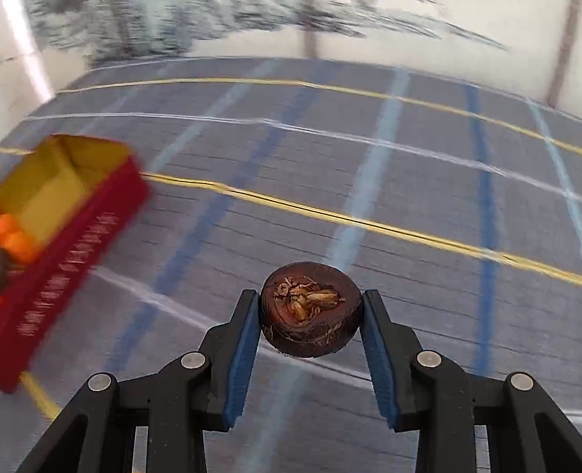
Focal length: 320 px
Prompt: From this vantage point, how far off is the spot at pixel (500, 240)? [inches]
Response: 8.1

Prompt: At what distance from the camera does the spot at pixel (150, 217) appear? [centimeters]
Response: 25.3

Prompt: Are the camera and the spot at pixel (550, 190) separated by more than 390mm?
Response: No.

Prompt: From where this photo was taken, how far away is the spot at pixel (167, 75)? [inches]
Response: 18.9

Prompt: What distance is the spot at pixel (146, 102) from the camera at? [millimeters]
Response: 414

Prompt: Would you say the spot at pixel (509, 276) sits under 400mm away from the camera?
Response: Yes.

